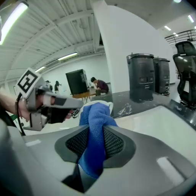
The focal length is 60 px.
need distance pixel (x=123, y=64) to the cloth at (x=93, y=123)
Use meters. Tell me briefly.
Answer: Approximately 0.87 m.
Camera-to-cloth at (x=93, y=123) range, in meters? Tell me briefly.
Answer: Roughly 0.09 m from the viewpoint.
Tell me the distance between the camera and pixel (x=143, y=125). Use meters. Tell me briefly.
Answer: Approximately 0.17 m.
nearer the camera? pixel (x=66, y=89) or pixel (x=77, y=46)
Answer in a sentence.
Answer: It's pixel (x=77, y=46).
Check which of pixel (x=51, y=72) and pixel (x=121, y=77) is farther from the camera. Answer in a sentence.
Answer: The more distant is pixel (x=51, y=72).
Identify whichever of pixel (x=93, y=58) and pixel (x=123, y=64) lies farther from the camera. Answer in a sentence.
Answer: My answer is pixel (x=93, y=58).
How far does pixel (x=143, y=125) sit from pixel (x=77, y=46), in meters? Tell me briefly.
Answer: Just about 3.55 m.
